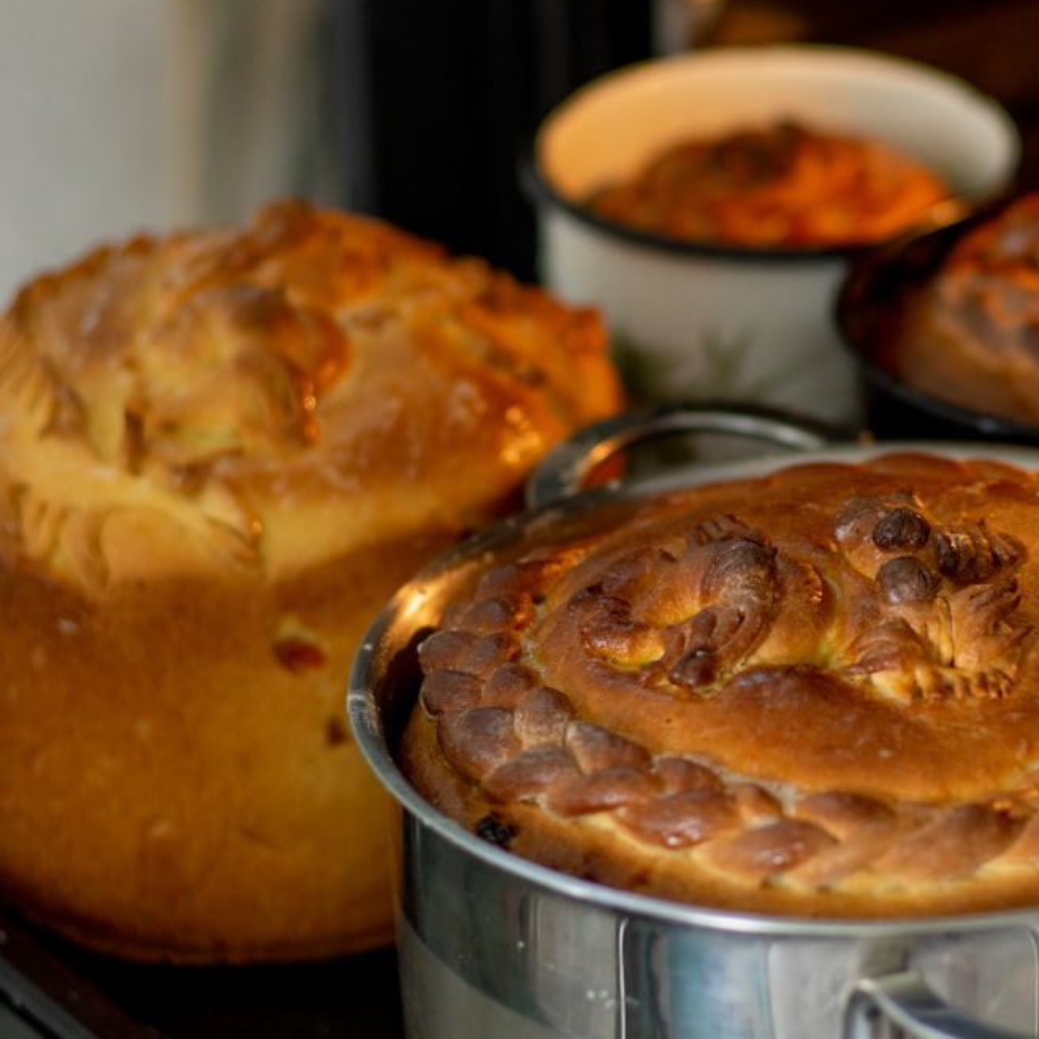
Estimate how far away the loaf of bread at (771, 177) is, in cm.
152.0
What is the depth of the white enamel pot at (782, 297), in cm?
149.6
